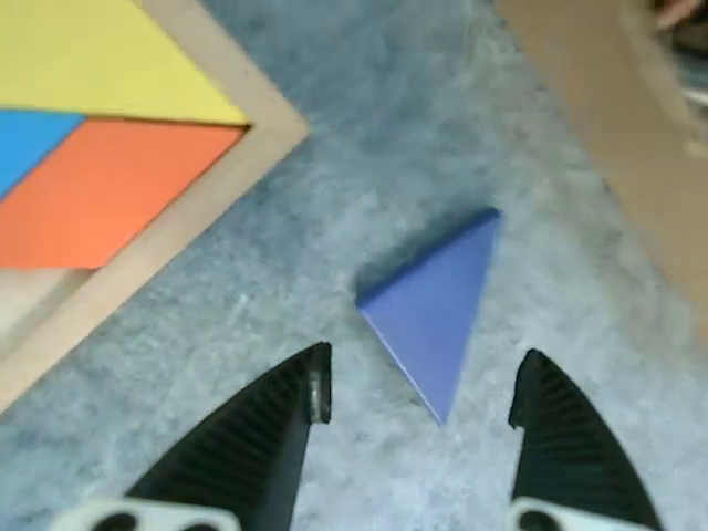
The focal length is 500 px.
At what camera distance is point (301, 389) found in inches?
4.21

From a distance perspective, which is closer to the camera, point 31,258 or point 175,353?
point 31,258

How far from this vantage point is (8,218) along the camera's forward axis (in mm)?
115

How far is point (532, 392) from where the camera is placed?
0.103m

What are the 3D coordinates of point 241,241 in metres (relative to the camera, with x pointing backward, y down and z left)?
(-0.135, -0.007, 0.034)

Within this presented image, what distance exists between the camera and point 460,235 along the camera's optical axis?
0.452 ft

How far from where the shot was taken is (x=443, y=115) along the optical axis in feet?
0.448

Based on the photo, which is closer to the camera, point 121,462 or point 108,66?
point 108,66

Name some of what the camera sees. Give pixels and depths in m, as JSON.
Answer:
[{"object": "loose blue triangle", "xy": [433, 309], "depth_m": 0.139}]

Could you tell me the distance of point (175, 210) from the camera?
122 mm

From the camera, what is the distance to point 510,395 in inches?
6.41

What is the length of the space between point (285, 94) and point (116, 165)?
44 mm

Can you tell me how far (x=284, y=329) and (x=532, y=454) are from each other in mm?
78

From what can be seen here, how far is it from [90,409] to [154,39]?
0.099 meters

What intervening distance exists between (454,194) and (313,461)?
0.303 ft

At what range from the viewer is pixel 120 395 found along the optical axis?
0.458 ft

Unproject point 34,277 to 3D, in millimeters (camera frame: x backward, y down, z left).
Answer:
(-126, 3, 84)
